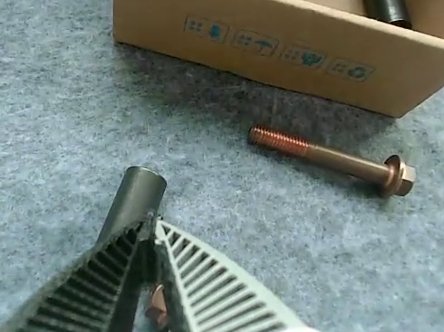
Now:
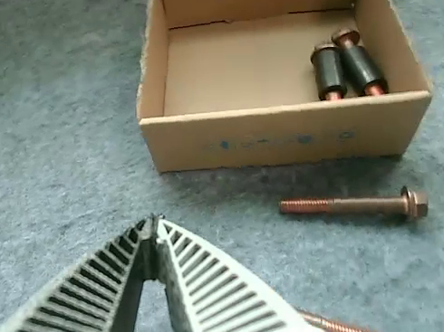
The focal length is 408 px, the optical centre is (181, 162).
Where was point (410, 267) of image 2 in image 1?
[367, 245]
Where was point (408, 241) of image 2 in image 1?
[374, 216]
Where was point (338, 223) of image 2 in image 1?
[308, 174]
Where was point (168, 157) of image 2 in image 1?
[134, 22]
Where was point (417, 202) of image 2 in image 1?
[404, 177]
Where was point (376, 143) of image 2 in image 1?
[381, 98]
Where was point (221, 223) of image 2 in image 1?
[175, 131]
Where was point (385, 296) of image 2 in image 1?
[333, 268]
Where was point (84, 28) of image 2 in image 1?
out of view
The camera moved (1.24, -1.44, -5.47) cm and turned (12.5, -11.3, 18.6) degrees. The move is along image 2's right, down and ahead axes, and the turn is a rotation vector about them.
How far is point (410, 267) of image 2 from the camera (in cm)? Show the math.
Match in image 1: (367, 245)
Lens distortion: small
Without the rotation = (367, 245) rotated by (-12.5, 11.3, -18.6) degrees = (527, 267)
Disparity in x = 527 - 410 = 117 px
Pixels from centre = 527 - 181 = 346 px
Depth = (focal length * move right - pixels from centre * move ahead) / disparity = (408 * 1.24 - 346 * (-5.47)) / 117 = (505.92 - (-1892.62)) / 117 = 2398.54 / 117 = 20.5 cm
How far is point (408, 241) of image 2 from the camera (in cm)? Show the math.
Match in image 1: (374, 216)
Lens distortion: small
Without the rotation = (374, 216) rotated by (-12.5, 11.3, -18.6) degrees = (518, 231)
Disparity in x = 518 - 408 = 110 px
Pixels from centre = 518 - 181 = 337 px
Depth = (focal length * move right - pixels from centre * move ahead) / disparity = (408 * 1.24 - 337 * (-5.47)) / 110 = (505.92 - (-1843.39)) / 110 = 2349.31 / 110 = 21.4 cm
